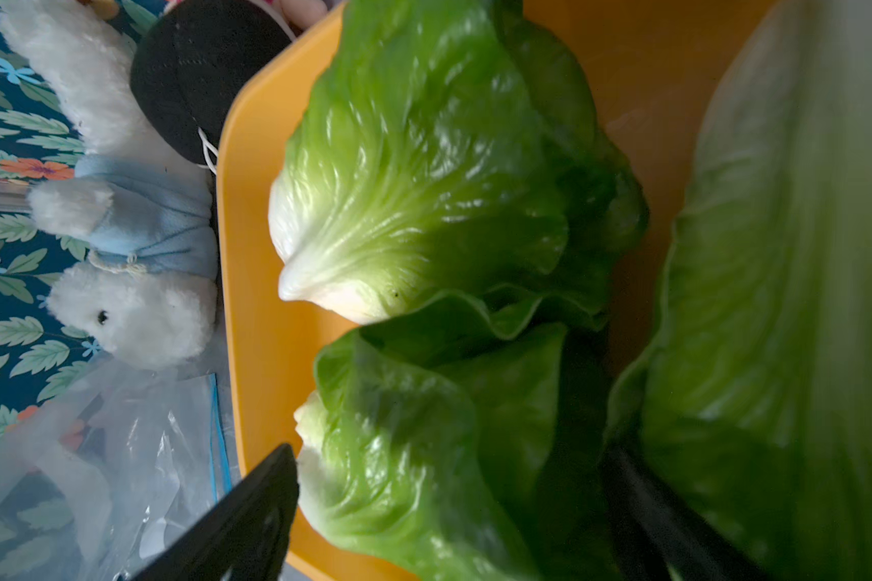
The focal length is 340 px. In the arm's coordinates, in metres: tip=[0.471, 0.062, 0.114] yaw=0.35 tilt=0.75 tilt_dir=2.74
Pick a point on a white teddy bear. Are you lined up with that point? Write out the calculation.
White teddy bear: pixel (140, 295)
Going straight down, the gripper lands at: (441, 462)
Gap right in the image ≈ -0.329 m
Gap up in the image ≈ 0.030 m
Image right, in the arm's axes = (cos(yaw), sin(yaw)) = (cos(0.35), sin(0.35)) = (0.939, 0.343)
Image up, in the arm's axes = (-sin(yaw), cos(yaw)) = (-0.343, 0.939)
Move = gap right × image right + gap up × image up = -0.329 × (0.939, 0.343) + 0.030 × (-0.343, 0.939) = (-0.319, -0.085) m
New position = tip + move = (0.471, 0.062) + (-0.319, -0.085) = (0.152, -0.023) m
Distance to move = √((-0.319)² + (-0.085)²) = 0.330 m
Lined up (within 0.02 m)? 0.330 ≥ 0.02, so no
